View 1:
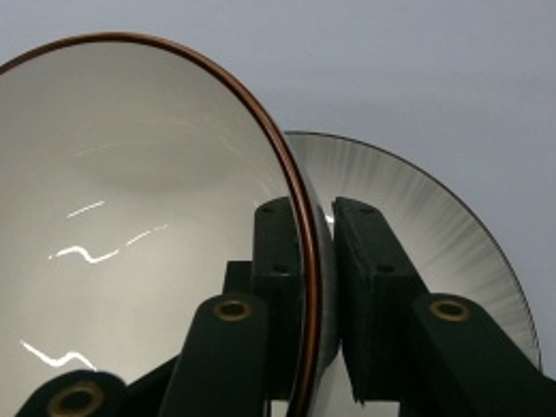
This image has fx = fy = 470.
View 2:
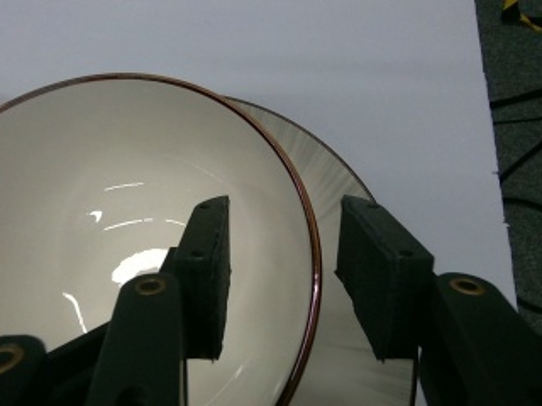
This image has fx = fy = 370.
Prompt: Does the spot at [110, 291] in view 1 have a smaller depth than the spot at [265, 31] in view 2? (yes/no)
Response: yes

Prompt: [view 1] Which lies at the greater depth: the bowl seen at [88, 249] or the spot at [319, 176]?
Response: the spot at [319, 176]

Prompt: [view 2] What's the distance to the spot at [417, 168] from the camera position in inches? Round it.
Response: ~7 inches

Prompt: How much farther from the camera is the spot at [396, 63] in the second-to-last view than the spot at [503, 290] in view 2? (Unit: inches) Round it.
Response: 4 inches

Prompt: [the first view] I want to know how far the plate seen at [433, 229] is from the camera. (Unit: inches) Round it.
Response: ~8 inches

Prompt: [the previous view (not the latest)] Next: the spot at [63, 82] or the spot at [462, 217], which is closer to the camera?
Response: the spot at [63, 82]

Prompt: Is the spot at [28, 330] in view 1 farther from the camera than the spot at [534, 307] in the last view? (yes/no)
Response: no

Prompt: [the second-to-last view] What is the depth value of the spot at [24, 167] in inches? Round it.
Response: ~6 inches

